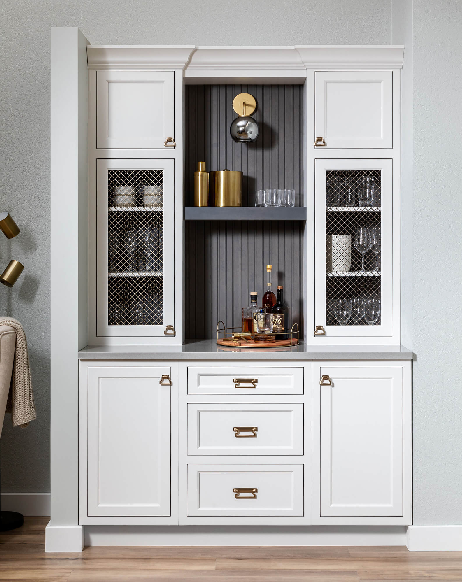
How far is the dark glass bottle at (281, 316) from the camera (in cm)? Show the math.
Edge pixels: (278, 286), (282, 339)
True size ≈ 27.9 cm
Apparent size = √((282 - 278)² + (339 - 286)²) = 53 px
Focal length ≈ 480 px
Distance = focal length × true size / apparent size = 480 × 27.9 / 53 = 252.7 cm
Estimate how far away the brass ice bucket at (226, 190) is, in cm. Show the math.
Edge pixels: (226, 169), (226, 206)
True size ≈ 19.1 cm
Apparent size = 206 - 169 = 37 px
Distance = focal length × true size / apparent size = 480 × 19.1 / 37 = 247.8 cm
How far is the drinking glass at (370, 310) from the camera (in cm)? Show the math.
Edge pixels: (370, 296), (370, 325)
True size ≈ 14.2 cm
Apparent size = 325 - 296 = 29 px
Distance = focal length × true size / apparent size = 480 × 14.2 / 29 = 235.0 cm
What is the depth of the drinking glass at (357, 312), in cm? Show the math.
Edge pixels: (357, 296), (357, 324)
True size ≈ 13.9 cm
Apparent size = 324 - 296 = 28 px
Distance = focal length × true size / apparent size = 480 × 13.9 / 28 = 238.3 cm
